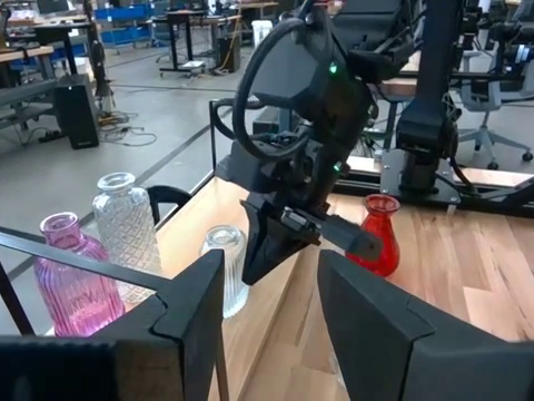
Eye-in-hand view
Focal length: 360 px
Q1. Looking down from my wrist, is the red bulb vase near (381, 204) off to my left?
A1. No.

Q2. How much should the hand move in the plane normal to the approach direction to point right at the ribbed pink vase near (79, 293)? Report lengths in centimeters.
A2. 14.9 cm left, 11.9 cm down.

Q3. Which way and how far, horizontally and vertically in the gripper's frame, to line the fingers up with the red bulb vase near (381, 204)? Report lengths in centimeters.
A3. 15.8 cm right, 9.7 cm down.

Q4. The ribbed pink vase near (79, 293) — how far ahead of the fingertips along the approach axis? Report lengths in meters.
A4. ~0.161 m.

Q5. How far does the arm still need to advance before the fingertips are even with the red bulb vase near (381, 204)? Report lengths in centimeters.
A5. ~31.9 cm.

